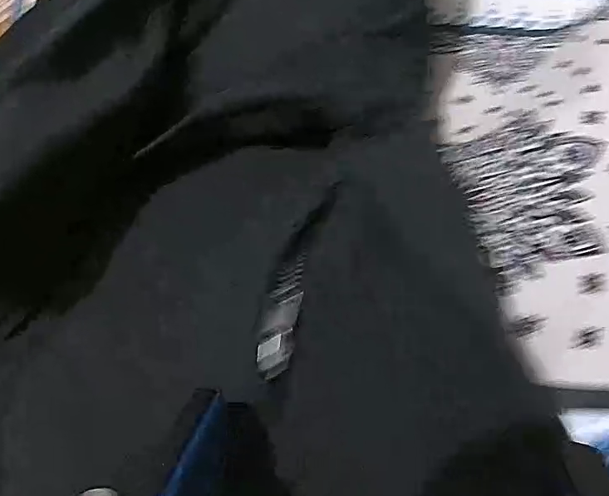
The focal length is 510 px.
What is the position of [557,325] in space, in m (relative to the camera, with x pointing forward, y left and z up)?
(0.119, -0.064, -0.020)

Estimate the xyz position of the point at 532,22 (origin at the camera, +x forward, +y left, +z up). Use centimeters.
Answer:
(22.7, -11.4, 11.8)

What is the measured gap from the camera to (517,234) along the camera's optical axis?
0.478 feet

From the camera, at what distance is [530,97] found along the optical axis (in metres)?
0.182

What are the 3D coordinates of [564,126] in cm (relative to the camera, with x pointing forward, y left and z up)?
(16.0, -9.0, 4.4)

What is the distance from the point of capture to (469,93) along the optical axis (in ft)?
0.671

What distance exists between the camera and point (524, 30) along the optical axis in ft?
0.739

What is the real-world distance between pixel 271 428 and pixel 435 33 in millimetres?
210

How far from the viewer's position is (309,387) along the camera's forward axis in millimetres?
121

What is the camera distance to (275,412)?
0.121m

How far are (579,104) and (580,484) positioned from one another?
141mm

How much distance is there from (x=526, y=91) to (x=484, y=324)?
4.62 inches

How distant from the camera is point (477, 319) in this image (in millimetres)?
115

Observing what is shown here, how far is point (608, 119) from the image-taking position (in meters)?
0.150

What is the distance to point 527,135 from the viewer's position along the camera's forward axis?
0.169m
